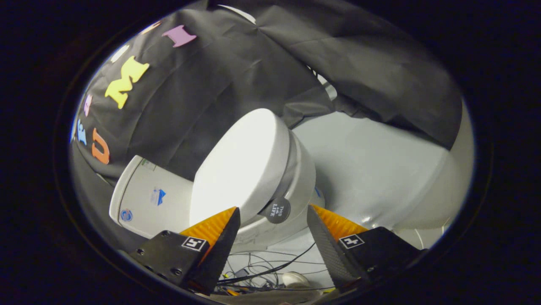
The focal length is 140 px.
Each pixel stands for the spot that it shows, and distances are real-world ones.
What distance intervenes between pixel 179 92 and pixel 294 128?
0.853m

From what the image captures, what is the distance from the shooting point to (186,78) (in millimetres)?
581

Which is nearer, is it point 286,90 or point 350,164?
point 350,164

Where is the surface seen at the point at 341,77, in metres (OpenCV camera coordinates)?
(0.310, -0.410, 0.473)

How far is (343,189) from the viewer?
0.490 metres

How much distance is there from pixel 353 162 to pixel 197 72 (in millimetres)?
1050

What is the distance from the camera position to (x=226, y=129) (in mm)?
954

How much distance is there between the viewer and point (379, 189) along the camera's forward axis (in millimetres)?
388

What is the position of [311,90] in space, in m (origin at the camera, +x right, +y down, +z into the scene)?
(0.265, -0.519, 0.843)

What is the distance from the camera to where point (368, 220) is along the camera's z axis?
0.344m

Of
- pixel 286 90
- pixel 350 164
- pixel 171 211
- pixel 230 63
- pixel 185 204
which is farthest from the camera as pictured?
pixel 286 90

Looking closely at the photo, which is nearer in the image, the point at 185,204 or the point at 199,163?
the point at 185,204

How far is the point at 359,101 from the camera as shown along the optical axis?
1.723 ft

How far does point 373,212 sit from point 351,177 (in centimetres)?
20.2

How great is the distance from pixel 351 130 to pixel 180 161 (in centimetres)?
123.4

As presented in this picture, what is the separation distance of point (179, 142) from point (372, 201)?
1202 millimetres

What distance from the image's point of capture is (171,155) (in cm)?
84.7

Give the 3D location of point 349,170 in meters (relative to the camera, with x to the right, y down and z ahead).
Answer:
(0.327, 0.081, 0.524)

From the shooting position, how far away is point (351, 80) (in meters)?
0.436

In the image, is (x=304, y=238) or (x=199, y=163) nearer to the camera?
(x=304, y=238)

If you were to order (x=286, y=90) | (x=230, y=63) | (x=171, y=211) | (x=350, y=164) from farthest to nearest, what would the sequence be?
(x=286, y=90), (x=230, y=63), (x=350, y=164), (x=171, y=211)

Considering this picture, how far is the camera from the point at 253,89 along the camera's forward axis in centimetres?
80.8

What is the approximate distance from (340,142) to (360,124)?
0.597 ft
